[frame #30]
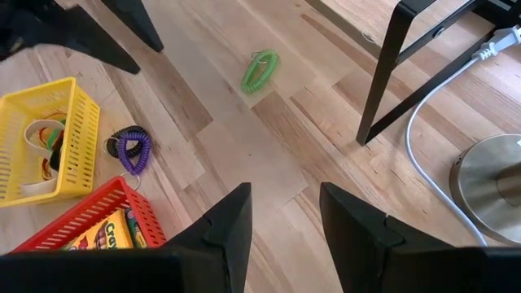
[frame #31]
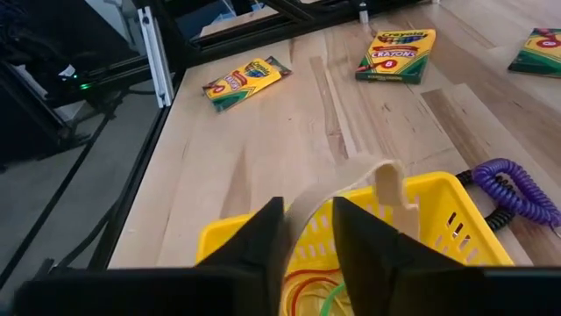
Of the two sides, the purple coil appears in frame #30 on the left.
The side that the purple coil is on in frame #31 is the right.
